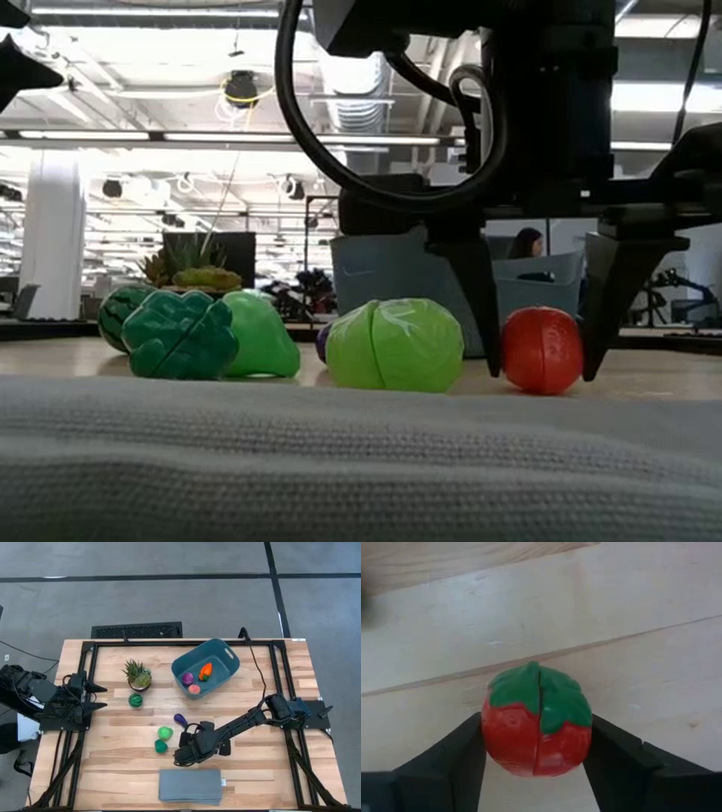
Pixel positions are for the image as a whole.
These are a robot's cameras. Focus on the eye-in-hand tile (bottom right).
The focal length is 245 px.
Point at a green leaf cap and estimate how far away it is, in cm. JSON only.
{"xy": [560, 701], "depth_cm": 8.1}
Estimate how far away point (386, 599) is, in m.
0.114
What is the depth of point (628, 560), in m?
0.112
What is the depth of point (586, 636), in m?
0.115
